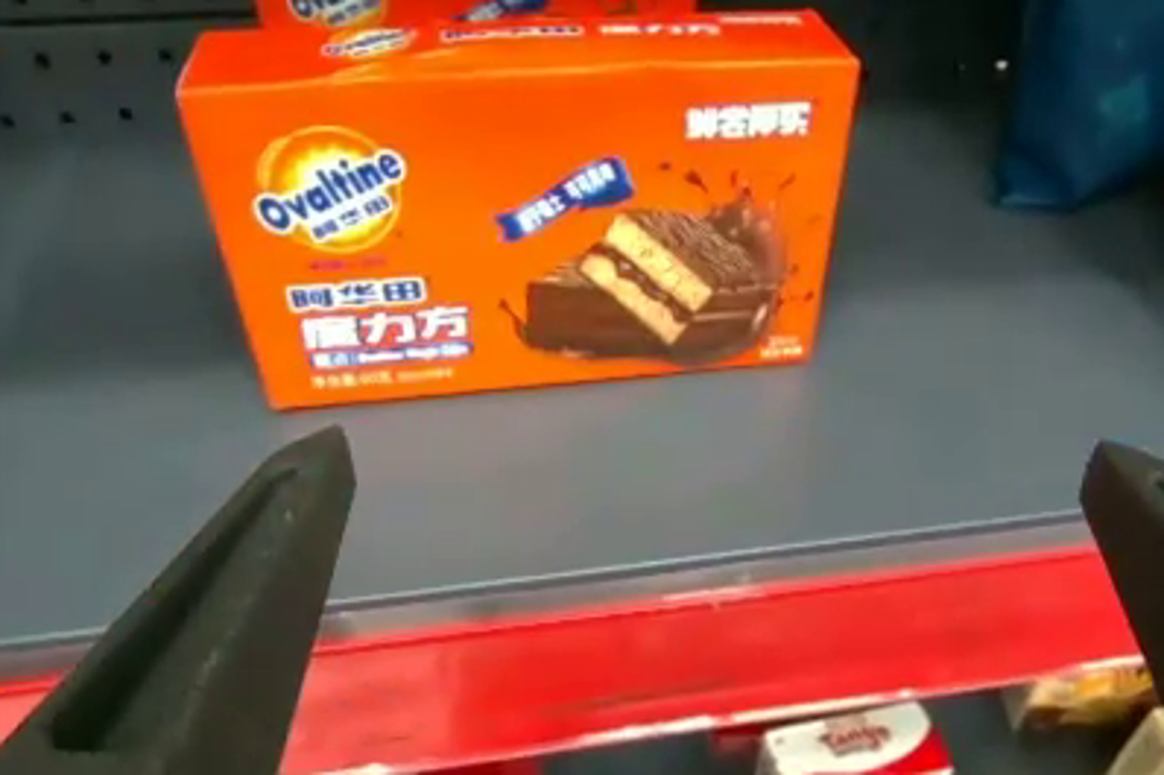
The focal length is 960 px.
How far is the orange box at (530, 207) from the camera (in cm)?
27.5
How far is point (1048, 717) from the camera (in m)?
0.693
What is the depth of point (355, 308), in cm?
28.9
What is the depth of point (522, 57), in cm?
25.9
